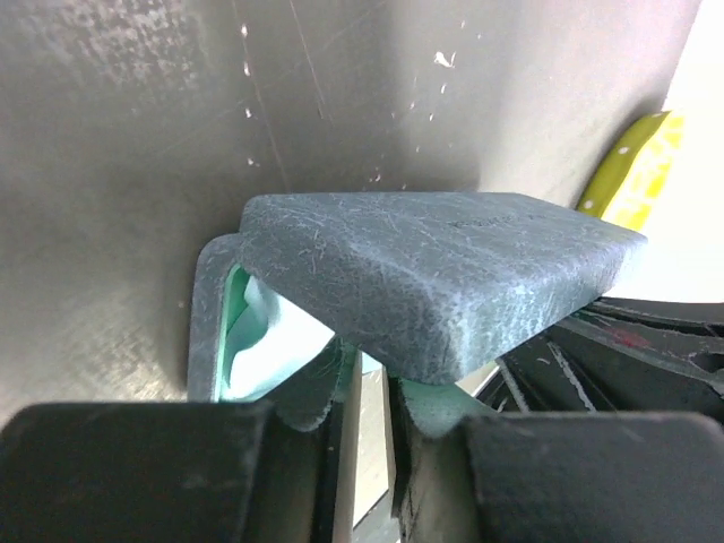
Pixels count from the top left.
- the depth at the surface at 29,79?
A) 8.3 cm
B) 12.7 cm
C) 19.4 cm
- A
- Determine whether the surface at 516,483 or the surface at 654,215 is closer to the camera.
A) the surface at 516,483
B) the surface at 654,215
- A
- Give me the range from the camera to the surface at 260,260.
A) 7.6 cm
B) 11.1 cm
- B
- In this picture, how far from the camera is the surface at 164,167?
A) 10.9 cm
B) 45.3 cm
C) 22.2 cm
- A
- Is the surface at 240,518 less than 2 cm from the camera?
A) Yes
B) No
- B
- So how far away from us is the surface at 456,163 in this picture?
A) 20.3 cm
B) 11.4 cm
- A
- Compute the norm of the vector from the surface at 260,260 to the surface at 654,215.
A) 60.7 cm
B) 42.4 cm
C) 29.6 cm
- A
